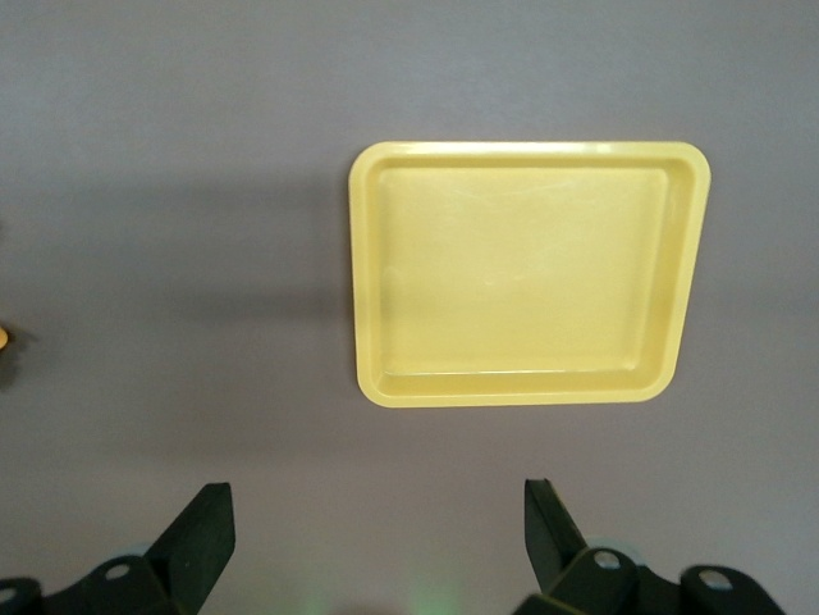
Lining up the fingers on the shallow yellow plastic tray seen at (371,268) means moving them 2.5 centimetres to the left and 6.2 centimetres up.
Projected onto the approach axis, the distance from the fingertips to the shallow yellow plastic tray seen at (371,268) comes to 32.4 centimetres.
